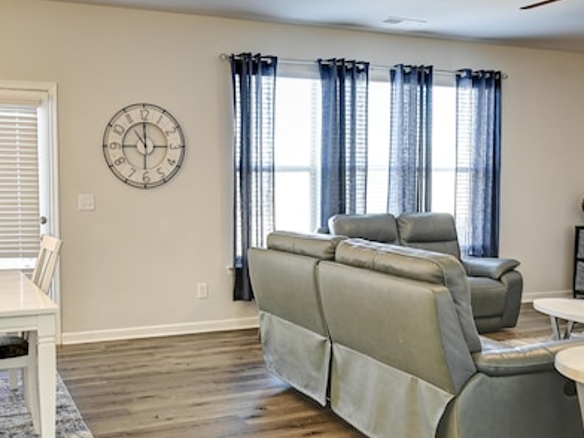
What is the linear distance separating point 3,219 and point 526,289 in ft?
17.8

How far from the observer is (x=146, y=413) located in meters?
3.70

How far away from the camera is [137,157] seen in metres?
5.43

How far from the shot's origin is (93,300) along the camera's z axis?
209 inches

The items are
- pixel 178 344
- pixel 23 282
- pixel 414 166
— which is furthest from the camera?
pixel 414 166

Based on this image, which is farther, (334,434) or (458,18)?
(458,18)

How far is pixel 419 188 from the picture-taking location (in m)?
6.58

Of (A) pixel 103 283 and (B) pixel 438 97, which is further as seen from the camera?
(B) pixel 438 97

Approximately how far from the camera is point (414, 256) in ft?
9.53

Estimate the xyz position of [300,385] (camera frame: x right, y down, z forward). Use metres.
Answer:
(0.05, 0.97, 3.89)

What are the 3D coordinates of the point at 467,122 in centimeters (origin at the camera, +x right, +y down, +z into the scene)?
(175, -96, 693)

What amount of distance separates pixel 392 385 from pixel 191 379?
1.73 meters

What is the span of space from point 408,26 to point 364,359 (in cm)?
388

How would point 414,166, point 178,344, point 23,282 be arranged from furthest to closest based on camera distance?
point 414,166 > point 178,344 > point 23,282

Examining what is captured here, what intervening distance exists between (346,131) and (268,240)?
2.24 m

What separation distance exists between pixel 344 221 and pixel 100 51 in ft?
8.03

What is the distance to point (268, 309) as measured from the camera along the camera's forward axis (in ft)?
14.0

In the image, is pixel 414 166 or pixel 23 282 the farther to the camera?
pixel 414 166

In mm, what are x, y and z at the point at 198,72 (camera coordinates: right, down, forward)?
(-795, -1245, 5671)

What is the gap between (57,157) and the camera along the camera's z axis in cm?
512

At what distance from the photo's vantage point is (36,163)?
16.7ft

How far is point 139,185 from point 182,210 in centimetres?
44

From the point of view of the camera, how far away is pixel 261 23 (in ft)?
19.4
